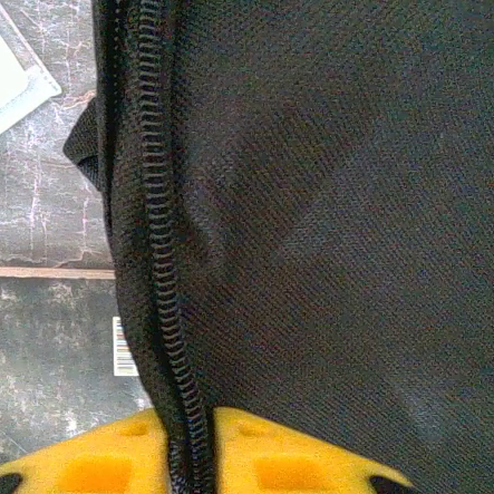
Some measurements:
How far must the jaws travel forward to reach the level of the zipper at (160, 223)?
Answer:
0.5 inches
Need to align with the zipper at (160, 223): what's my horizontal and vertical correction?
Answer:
0.3 inches to the left / 1.6 inches up
